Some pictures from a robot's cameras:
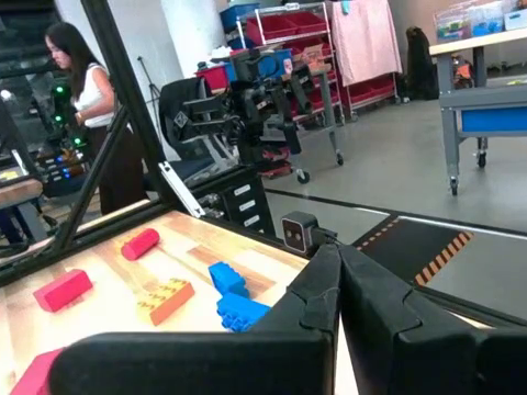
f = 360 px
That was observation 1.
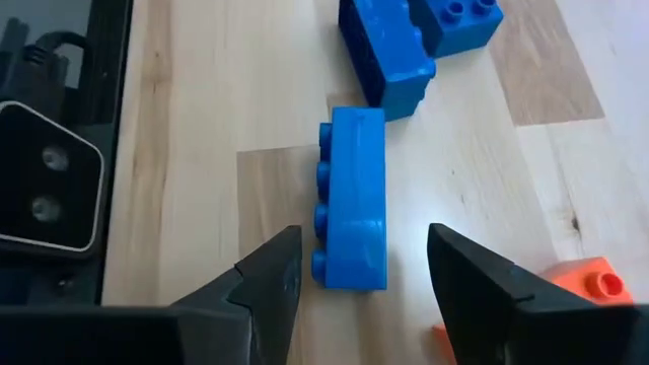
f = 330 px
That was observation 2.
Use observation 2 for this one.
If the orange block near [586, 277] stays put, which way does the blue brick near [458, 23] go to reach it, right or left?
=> right
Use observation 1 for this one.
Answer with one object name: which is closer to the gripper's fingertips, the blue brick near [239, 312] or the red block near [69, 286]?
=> blue brick
